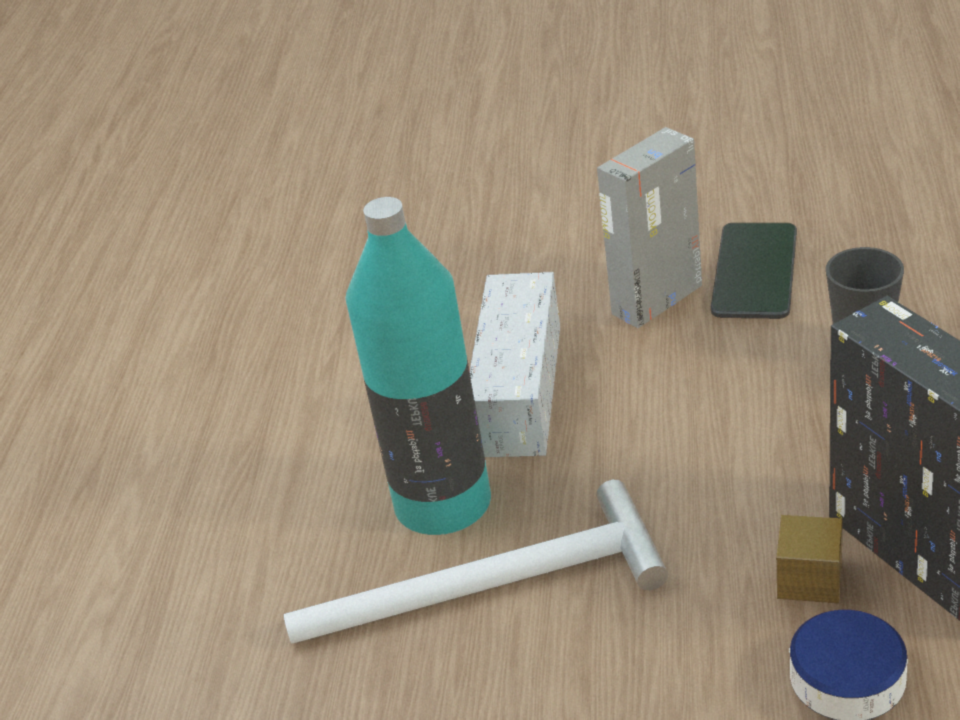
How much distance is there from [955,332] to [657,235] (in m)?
0.297

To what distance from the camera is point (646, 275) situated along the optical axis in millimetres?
1511

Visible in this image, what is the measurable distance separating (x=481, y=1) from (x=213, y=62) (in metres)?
0.385

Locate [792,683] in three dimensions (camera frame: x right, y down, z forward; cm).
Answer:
(23.4, 24.3, 115.8)

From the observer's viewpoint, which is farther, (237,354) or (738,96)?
(738,96)

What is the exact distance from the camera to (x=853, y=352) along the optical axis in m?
1.163

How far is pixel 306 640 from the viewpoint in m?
1.269

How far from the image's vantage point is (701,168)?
1.756 meters

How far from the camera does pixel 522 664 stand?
1219mm

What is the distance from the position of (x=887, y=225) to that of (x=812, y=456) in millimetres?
369

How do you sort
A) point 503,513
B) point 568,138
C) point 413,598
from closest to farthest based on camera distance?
point 413,598 < point 503,513 < point 568,138

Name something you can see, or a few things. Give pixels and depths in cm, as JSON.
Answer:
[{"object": "can", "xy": [848, 665], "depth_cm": 113.1}, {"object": "hammer", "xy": [497, 571], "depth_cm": 127.2}]

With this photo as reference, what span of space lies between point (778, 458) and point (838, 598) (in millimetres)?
178

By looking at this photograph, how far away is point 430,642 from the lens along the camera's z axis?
1.250 m

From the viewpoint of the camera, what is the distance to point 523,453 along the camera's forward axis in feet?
4.622

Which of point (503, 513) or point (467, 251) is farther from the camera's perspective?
point (467, 251)

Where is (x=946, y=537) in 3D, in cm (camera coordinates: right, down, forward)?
(35.1, 13.3, 116.1)

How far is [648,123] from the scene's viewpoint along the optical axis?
6.071 ft
